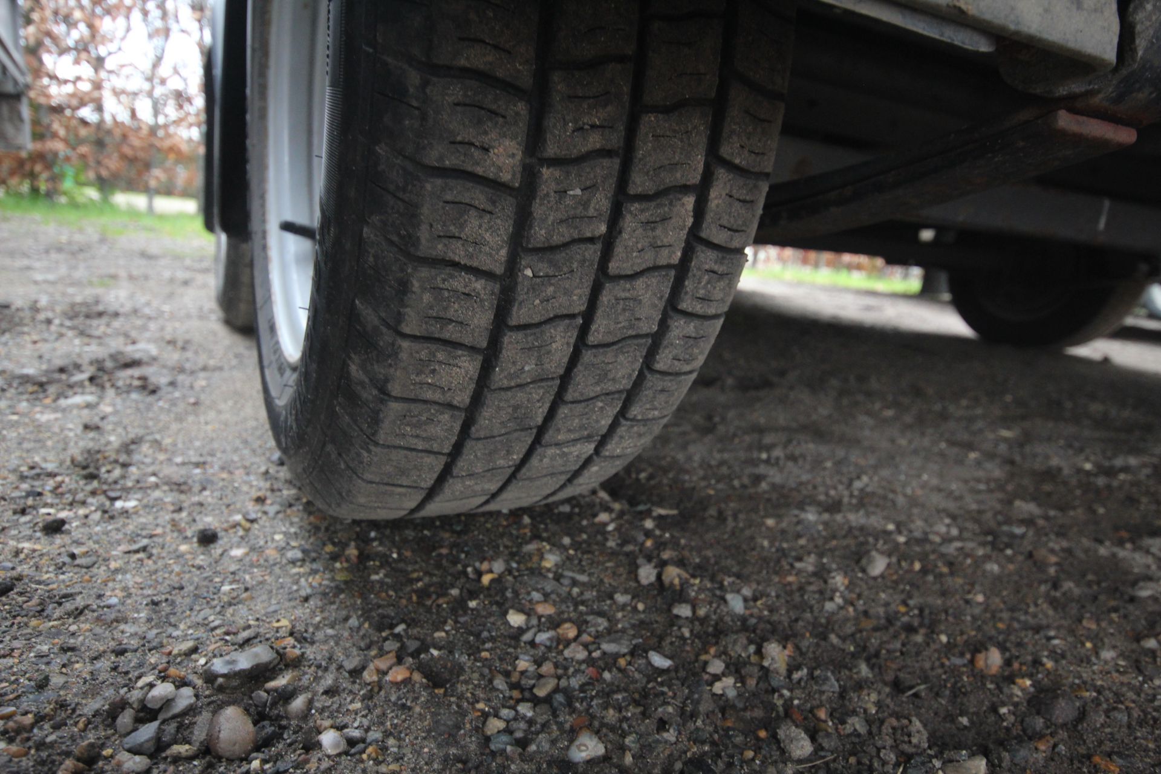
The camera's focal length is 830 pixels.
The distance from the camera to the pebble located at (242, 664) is 295 millimeters.
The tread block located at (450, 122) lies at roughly 236 millimeters from the camera.
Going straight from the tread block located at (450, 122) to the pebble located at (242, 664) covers 201 millimeters.
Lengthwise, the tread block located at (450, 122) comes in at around 45 millimeters.
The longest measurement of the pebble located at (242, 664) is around 27 millimeters.
